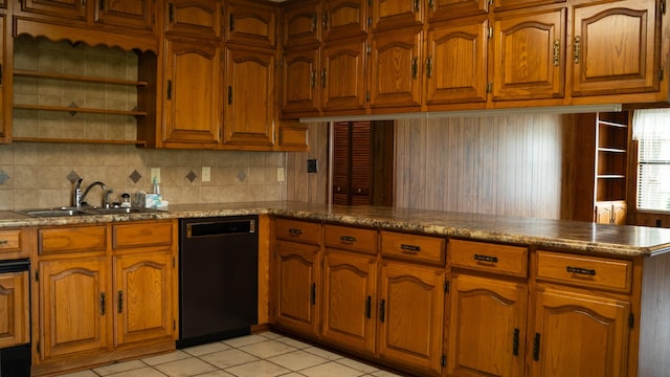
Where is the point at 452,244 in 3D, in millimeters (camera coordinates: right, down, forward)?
(609, 290, 3004)

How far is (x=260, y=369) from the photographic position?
3377 mm

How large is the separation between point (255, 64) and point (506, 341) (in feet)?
8.76

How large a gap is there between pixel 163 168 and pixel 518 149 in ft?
12.1

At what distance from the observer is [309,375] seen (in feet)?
10.8

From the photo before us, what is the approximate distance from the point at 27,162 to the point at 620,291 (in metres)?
3.38

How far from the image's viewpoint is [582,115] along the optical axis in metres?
7.05

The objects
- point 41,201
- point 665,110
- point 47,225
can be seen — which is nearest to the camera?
point 47,225

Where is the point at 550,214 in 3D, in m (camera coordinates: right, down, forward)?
(2.45, 0.29, 6.62)

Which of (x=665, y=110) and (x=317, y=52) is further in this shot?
(x=665, y=110)

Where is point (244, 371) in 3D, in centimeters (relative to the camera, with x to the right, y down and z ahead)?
(-52, 105, 334)

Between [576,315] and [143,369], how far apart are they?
2.35 metres

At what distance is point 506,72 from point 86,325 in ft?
8.99

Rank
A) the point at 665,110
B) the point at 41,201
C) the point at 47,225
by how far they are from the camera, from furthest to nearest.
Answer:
the point at 665,110
the point at 41,201
the point at 47,225

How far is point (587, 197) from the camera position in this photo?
22.3 feet

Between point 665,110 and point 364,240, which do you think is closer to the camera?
point 364,240

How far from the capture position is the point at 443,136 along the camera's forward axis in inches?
233

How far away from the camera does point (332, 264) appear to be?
366cm

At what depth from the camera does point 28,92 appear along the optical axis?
3.62 meters

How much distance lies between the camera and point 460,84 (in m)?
3.35

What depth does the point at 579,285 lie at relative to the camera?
2.55 metres

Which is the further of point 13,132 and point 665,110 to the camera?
point 665,110

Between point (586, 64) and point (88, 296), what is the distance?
295cm
